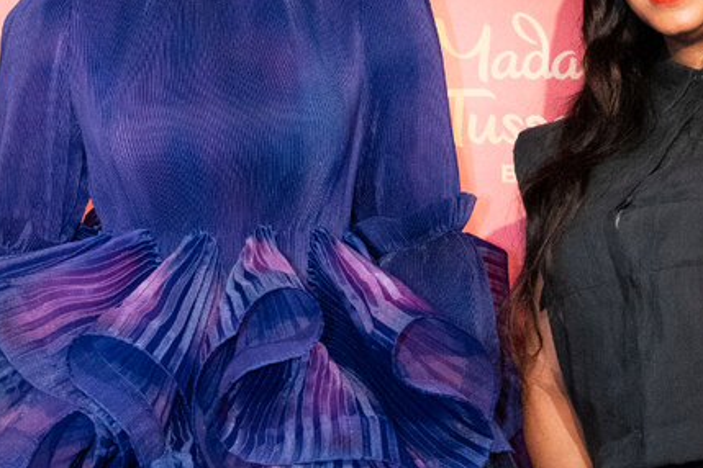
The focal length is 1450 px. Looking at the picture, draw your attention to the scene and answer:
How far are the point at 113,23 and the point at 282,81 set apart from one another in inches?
11.1

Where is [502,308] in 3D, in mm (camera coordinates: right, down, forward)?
(216, 108, 2146)

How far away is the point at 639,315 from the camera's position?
80.1 inches

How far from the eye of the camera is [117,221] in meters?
2.09

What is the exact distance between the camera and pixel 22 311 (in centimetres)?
187

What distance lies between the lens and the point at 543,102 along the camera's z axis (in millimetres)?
2997

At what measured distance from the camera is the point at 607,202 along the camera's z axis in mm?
2087

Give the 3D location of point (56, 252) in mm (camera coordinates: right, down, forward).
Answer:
(-408, 27, 1988)

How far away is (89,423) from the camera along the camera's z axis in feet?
5.80

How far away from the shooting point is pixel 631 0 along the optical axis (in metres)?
2.15

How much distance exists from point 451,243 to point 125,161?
48 centimetres

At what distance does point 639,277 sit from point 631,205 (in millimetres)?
104

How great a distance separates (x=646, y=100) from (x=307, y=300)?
665mm

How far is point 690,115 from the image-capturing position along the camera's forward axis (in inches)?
83.1

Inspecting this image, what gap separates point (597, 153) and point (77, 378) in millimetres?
849

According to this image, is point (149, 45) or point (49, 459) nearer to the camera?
point (49, 459)

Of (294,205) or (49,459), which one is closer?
(49,459)

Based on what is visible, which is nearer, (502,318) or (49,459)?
(49,459)

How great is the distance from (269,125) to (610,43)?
56 centimetres

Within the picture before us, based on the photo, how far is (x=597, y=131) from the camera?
2.19 meters

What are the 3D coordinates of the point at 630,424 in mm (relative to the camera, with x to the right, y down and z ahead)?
(375, 258, 2031)
